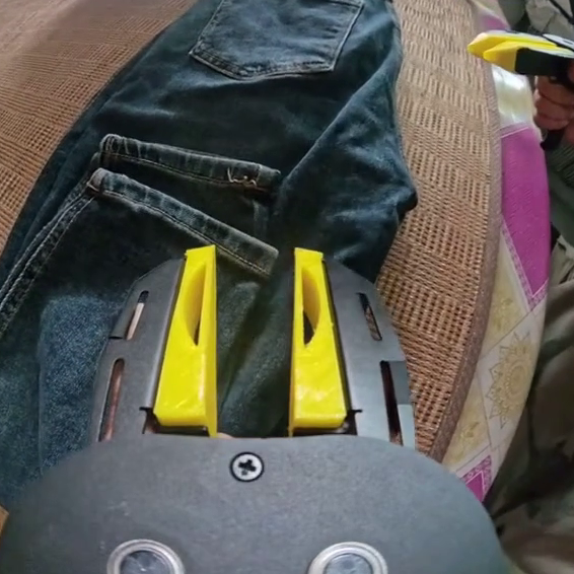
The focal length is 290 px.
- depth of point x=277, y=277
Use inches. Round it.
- 9 in
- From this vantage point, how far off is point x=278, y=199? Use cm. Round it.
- 24 cm
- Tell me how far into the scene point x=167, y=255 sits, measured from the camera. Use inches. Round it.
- 9 in
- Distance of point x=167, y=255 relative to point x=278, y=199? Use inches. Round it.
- 4 in
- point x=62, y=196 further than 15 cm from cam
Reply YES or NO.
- YES
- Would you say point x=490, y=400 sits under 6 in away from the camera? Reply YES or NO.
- NO
